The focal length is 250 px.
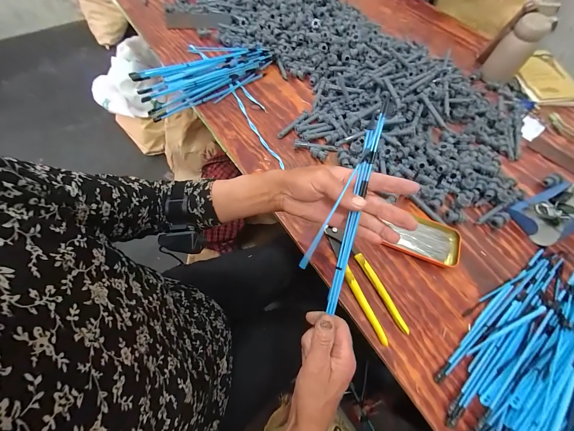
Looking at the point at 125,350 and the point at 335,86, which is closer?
the point at 125,350

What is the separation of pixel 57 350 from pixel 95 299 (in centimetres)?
5.3

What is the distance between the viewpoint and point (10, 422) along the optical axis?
12.8cm

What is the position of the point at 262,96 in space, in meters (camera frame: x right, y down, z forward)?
(-0.063, -0.305, 0.653)

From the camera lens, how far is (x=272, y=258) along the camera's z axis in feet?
2.10

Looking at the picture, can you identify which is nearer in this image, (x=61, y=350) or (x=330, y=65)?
(x=61, y=350)

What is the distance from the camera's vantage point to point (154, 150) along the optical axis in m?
1.53

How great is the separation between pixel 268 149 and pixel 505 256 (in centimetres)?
50.3

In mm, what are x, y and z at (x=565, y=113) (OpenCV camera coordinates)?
(747, -274, 683)

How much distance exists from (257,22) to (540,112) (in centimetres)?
81.3

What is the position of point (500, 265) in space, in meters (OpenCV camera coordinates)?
(0.382, 0.090, 0.455)

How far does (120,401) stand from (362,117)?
23.00 inches

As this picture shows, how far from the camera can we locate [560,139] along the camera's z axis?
24.83 inches

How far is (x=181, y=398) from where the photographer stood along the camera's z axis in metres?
0.27

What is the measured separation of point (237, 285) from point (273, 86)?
525 mm

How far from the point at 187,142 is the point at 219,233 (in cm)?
35.3

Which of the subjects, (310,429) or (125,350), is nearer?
(125,350)

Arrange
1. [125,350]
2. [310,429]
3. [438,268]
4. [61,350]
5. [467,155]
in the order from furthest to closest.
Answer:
[467,155], [438,268], [310,429], [125,350], [61,350]

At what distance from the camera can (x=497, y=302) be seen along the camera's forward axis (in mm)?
417

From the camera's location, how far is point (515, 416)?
1.081 ft

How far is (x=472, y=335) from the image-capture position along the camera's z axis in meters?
0.39

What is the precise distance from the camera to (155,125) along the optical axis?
141.3cm

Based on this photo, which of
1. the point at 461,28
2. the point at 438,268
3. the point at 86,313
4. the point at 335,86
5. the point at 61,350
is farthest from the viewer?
the point at 461,28
